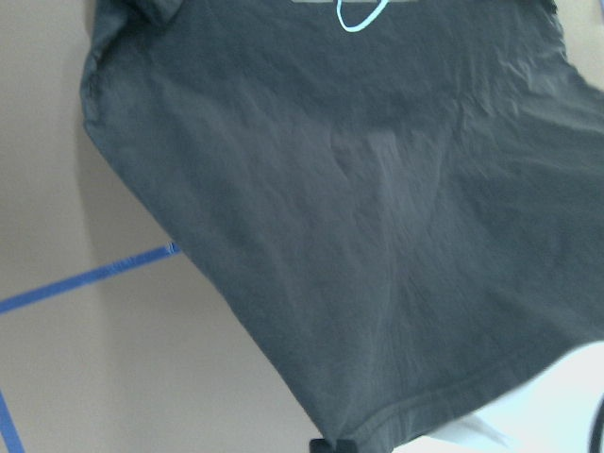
How far away does the spot at pixel [38, 378] sit from the point where this was shot? Measure in inches.
=> 13.6in
Of the two, the spot at pixel [97, 70] and the spot at pixel [593, 48], which is closest to the camera?
=> the spot at pixel [97, 70]
Determine the distance from the spot at pixel [97, 70] to the spot at pixel [593, 48]. Measure in inches.
=> 24.0in
How far away does the spot at pixel [190, 355] sit from the point where this was shot? Measure in inches.
=> 15.3in
How far into the scene is the spot at pixel [64, 148], counting from the camera? Measure in inches.
=> 13.8in
distance from camera to the spot at pixel [22, 142]? Measure in inches.
=> 13.4in
